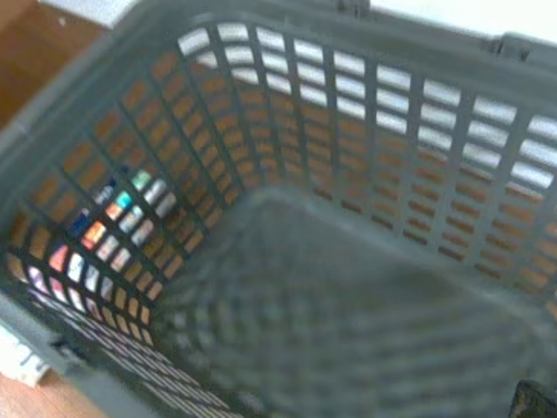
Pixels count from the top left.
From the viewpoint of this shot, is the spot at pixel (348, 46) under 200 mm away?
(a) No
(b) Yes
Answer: a
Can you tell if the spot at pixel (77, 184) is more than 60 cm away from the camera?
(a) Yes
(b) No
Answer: b
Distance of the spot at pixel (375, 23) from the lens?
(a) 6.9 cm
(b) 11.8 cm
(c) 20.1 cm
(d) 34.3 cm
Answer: d
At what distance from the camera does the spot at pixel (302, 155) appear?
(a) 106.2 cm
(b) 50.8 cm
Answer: b
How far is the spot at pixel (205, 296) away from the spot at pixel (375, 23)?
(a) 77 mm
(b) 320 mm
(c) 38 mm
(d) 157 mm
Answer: b
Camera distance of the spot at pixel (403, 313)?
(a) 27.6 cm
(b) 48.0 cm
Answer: b
